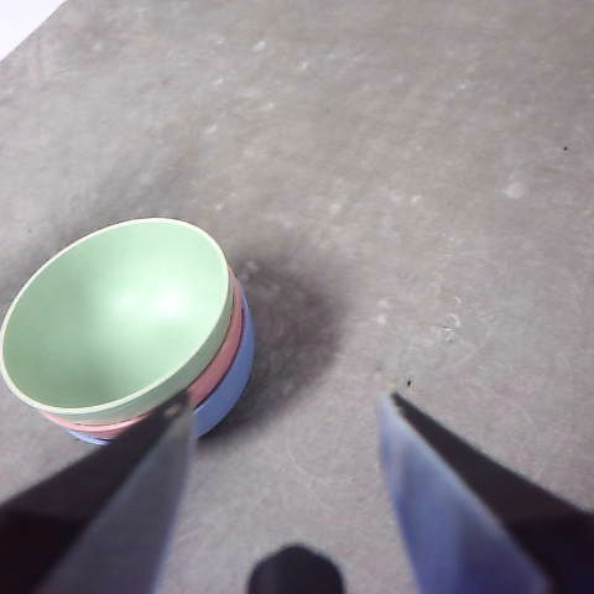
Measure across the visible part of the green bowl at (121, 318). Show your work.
Actual span ≈ 14.3 cm
Opposite edges: (13, 390), (223, 253)
Apparent span = √((223 − 13)² + (390 − 253)²) = 251 px
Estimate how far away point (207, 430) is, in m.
0.353
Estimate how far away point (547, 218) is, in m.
0.408
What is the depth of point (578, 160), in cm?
43.0
